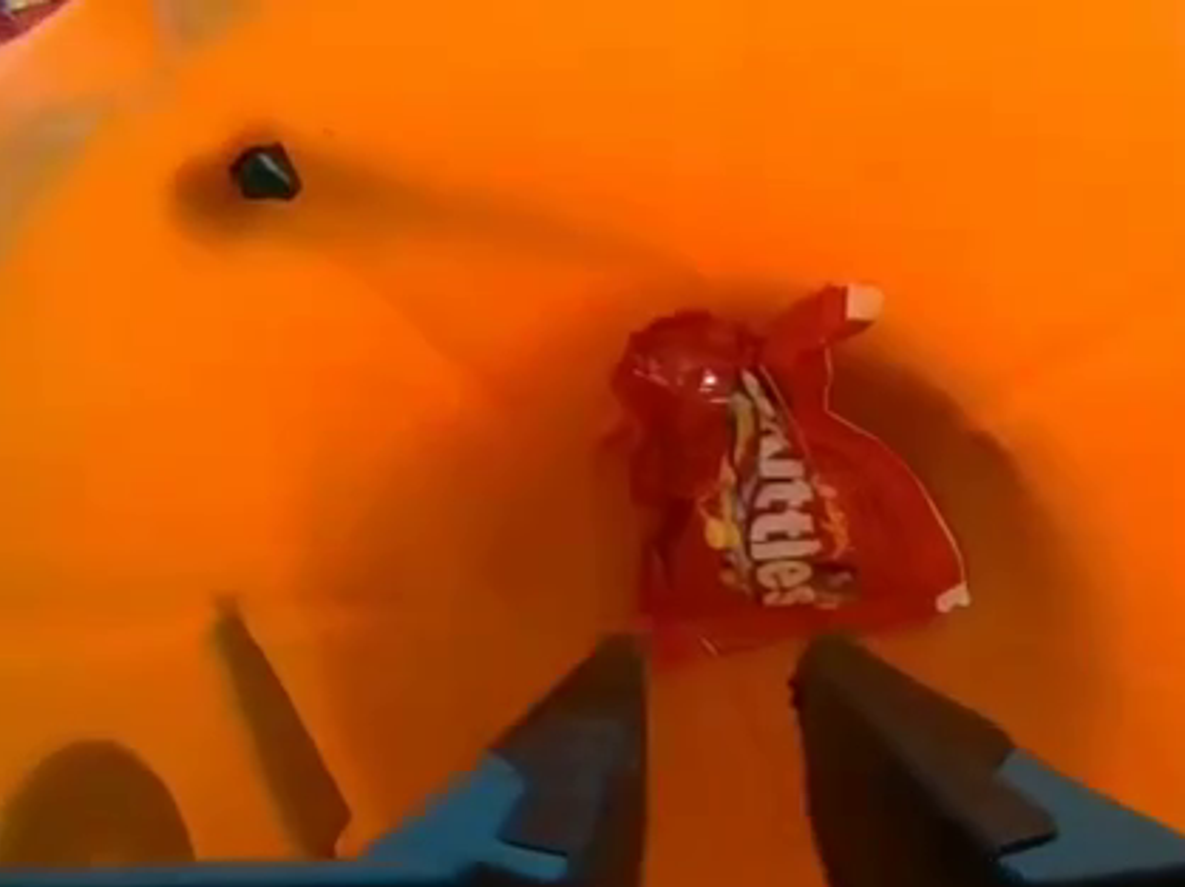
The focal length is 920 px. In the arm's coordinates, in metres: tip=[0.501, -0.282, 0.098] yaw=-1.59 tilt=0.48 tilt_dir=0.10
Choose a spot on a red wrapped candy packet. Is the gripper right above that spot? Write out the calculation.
Red wrapped candy packet: pixel (778, 511)
Spot straight below the gripper: (722, 648)
Gap right in the picture ≈ 0.010 m
Gap up in the picture ≈ 0.026 m
Picture right, in the arm's axes = (cos(yaw), sin(yaw)) = (cos(-1.59), sin(-1.59)) = (-0.019, -1.000)
Picture up, in the arm's axes = (-sin(yaw), cos(yaw)) = (1.000, -0.019)
Move = gap right · picture right + gap up · picture up = 0.010 · (-0.019, -1.000) + 0.026 · (1.000, -0.019) = (0.026, -0.010) m
Goal = tip + move = (0.501, -0.282) + (0.026, -0.010) = (0.527, -0.292) m
Length of the move = √(0.026² + (-0.010)²) = 0.028 m
Lined up (within 0.02 m)? 0.028 ≥ 0.02, so no
